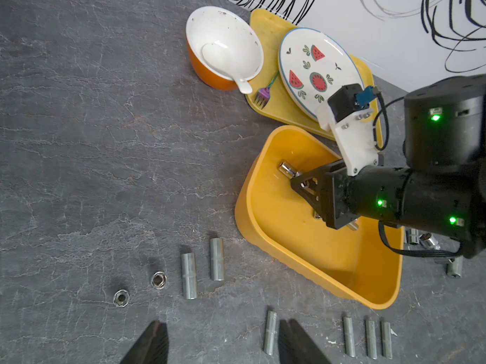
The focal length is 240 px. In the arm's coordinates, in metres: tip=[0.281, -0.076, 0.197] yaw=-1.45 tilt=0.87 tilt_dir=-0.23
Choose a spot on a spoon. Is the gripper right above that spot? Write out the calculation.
Spoon: at (216, 54)
Where the gripper would land: (158, 299)
Gap right in the image ≈ 0.060 m
Gap up in the image ≈ 0.337 m
Image right, in the arm's axes = (cos(yaw), sin(yaw)) = (cos(-1.45), sin(-1.45)) = (0.121, -0.993)
Image up, in the arm's axes = (-sin(yaw), cos(yaw)) = (0.993, 0.121)
Move = gap right × image right + gap up × image up = 0.060 × (0.121, -0.993) + 0.337 × (0.993, 0.121) = (0.342, -0.019) m
Target = tip + move = (0.281, -0.076) + (0.342, -0.019) = (0.623, -0.095) m
Distance to move = √(0.342² + (-0.019)²) = 0.343 m
Lined up (within 0.02 m)? 0.343 ≥ 0.02, so no
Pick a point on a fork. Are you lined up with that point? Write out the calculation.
Fork: at (263, 95)
Where the gripper would land: (158, 299)
Gap right in the image ≈ 0.148 m
Gap up in the image ≈ 0.296 m
Image right, in the arm's axes = (cos(yaw), sin(yaw)) = (cos(-1.45), sin(-1.45)) = (0.121, -0.993)
Image up, in the arm's axes = (-sin(yaw), cos(yaw)) = (0.993, 0.121)
Move = gap right × image right + gap up × image up = 0.148 × (0.121, -0.993) + 0.296 × (0.993, 0.121) = (0.312, -0.111) m
Target = tip + move = (0.281, -0.076) + (0.312, -0.111) = (0.593, -0.187) m
Distance to move = √(0.312² + (-0.111)²) = 0.331 m
Lined up (within 0.02 m)? 0.331 ≥ 0.02, so no
